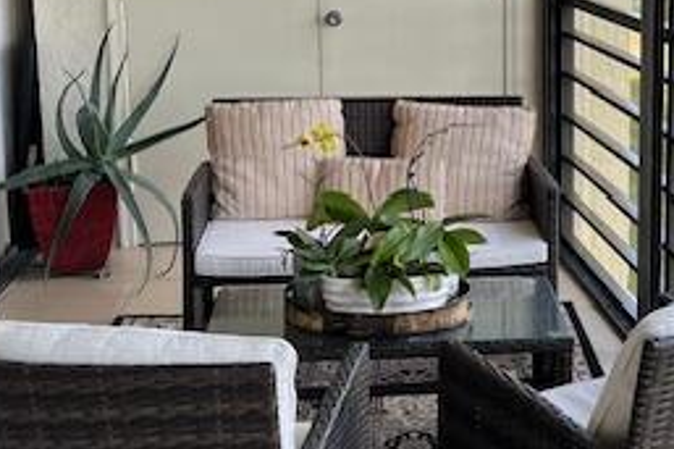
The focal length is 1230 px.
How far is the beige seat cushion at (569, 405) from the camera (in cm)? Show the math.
Edge pixels: (540, 394), (601, 394)
Physical size ≈ 11.6 cm
Size in pixels = 601 - 540 = 61 px
Distance = focal length × physical size / size in pixels = 1230 × 11.6 / 61 = 233.9 cm
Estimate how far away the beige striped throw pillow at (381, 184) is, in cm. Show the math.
Edge pixels: (317, 179), (445, 185)
Physical size ≈ 38.3 cm
Size in pixels = √((445 - 317)² + (185 - 179)²) = 128 px
Distance = focal length × physical size / size in pixels = 1230 × 38.3 / 128 = 368.0 cm
